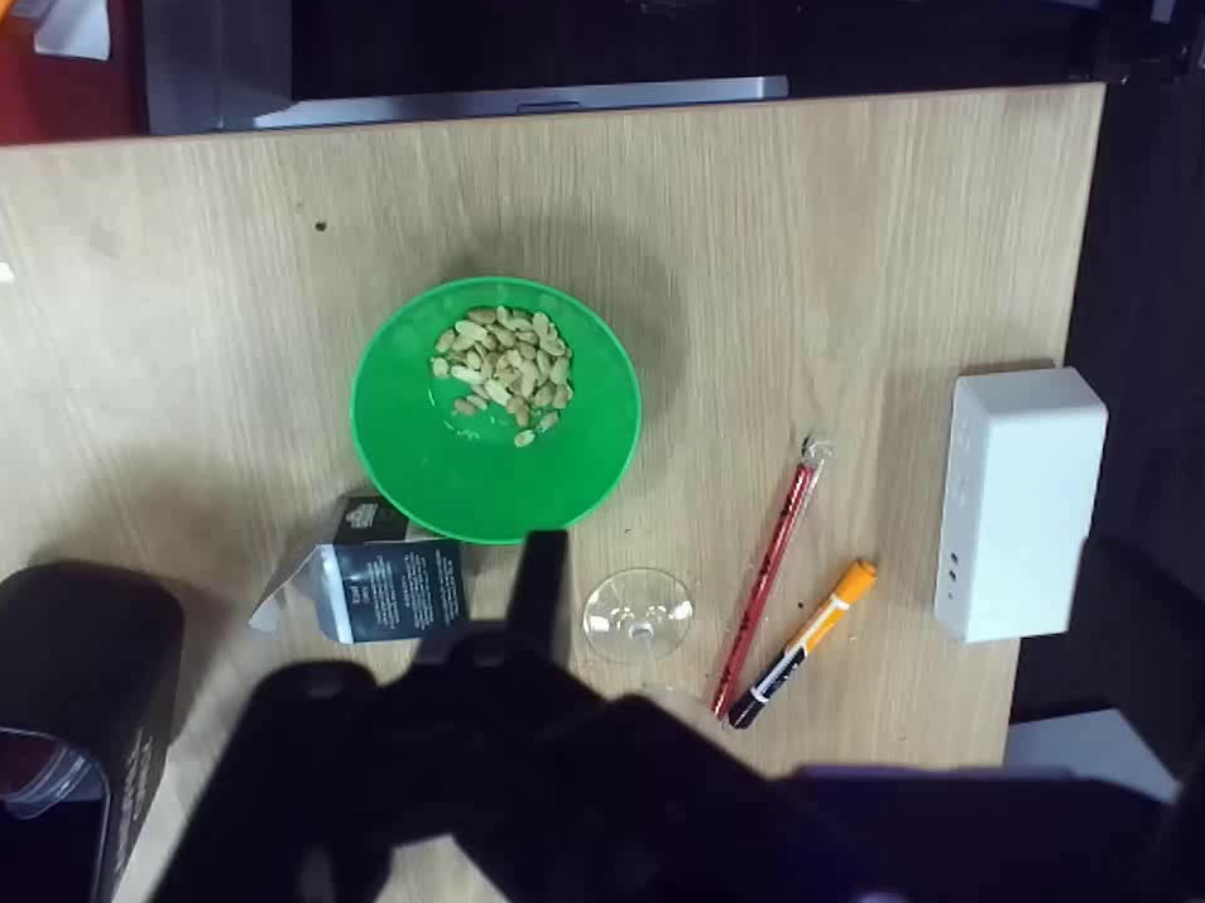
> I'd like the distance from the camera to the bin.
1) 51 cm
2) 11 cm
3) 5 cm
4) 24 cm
1
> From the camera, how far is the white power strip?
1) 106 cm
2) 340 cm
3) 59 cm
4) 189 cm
3
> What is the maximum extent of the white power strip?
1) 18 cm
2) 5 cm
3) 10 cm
1
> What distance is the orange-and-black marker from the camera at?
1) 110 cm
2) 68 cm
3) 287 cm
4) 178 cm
2
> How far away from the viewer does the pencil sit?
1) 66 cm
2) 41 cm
1
